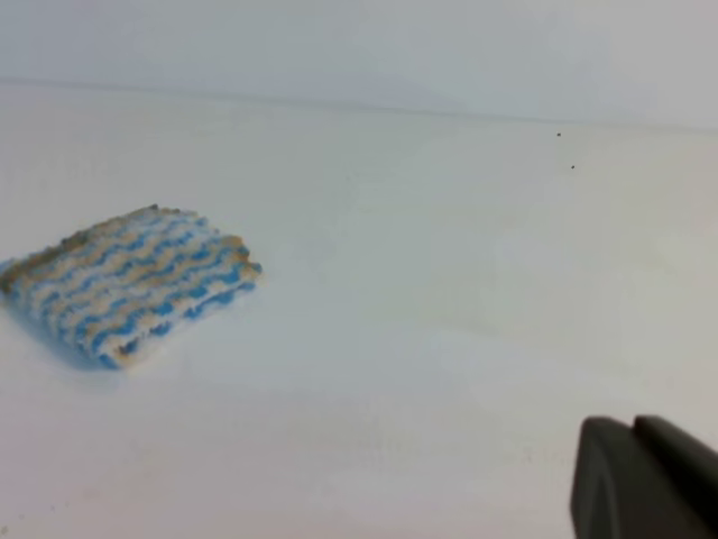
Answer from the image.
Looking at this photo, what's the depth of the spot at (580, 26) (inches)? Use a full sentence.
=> Seen from the camera, the spot at (580, 26) lies at a depth of 21.9in.
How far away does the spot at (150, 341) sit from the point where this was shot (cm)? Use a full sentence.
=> Relative to the camera, the spot at (150, 341) sits at a depth of 33.3cm.
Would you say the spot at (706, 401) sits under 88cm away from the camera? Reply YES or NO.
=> YES
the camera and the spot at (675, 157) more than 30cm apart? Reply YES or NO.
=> YES
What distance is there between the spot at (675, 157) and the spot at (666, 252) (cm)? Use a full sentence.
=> In the real scene, the spot at (675, 157) and the spot at (666, 252) are separated by 14.0cm, point to point.
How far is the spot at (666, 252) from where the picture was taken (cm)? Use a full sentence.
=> From the lens, the spot at (666, 252) is about 46.0cm away.
